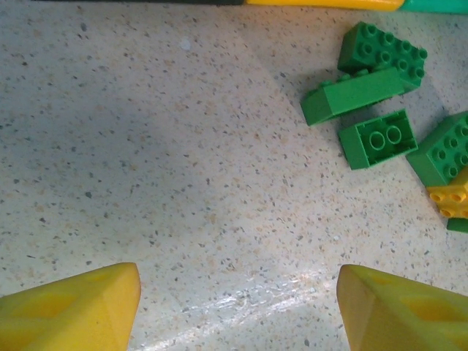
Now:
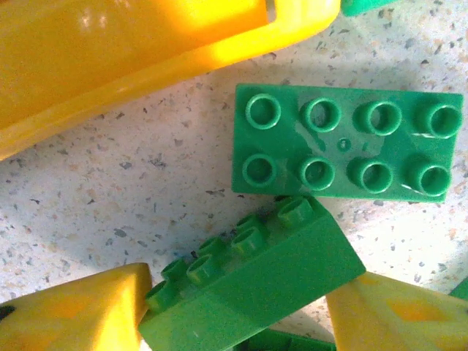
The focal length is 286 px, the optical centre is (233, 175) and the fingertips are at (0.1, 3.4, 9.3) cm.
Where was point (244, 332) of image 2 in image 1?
[368, 98]
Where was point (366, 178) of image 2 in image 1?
[400, 64]
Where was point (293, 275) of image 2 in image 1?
[384, 82]
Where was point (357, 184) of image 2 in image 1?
[397, 66]
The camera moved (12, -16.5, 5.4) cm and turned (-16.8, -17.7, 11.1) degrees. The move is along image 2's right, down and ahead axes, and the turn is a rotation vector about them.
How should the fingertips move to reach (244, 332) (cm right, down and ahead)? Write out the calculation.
Match in image 1: (368, 98)
Lens distortion: small
With the camera's turn undone = (368, 98) rotated by (16.8, 17.7, -11.1) degrees = (502, -87)
Parallax in y = -87 - 332 = -419 px
Pixels from centre = -87 - 175 = -262 px
Depth = (focal length * move down - pixels from centre * move ahead) / parallax = (286 * (-16.5) - (-262) * 5.4) / (-419) = (-4719 - (-1414.8)) / (-419) = -3304.2 / (-419) = 7.9 cm
Right of the camera = (x - centre x) * depth / focal length = (244 - 233) * 7.9 / 286 = 0.3 cm
Down from the camera = (y - centre y) * depth / focal length = (332 - 175) * 7.9 / 286 = 4.3 cm
From the fingertips = (right, down, depth) - fingertips = (0.3, 4.3, 7.9) - (0.1, 3.4, 9.3) = (0.2, 0.9, -1.4) cm
Would the fingertips close on that exact spot? yes
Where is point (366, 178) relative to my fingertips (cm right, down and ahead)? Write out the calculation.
Match in image 1: (400, 64)
Lens distortion: small
With the camera's turn undone = (400, 64) rotated by (16.8, 17.7, -11.1) degrees = (567, -174)
Parallax in y = -174 - 178 = -352 px
Pixels from centre = -174 - 175 = -349 px
Depth = (focal length * move down - pixels from centre * move ahead) / parallax = (286 * (-16.5) - (-349) * 5.4) / (-352) = (-4719 - (-1884.6)) / (-352) = -2834.4 / (-352) = 8.1 cm
Right of the camera = (x - centre x) * depth / focal length = (366 - 233) * 8.1 / 286 = 3.8 cm
Down from the camera = (y - centre y) * depth / focal length = (178 - 175) * 8.1 / 286 = 0.1 cm
From the fingertips = (right, down, depth) - fingertips = (3.8, 0.1, 8.1) - (0.1, 3.4, 9.3) = (3.7, -3.3, -1.2) cm
Would the fingertips close on that exact spot? no
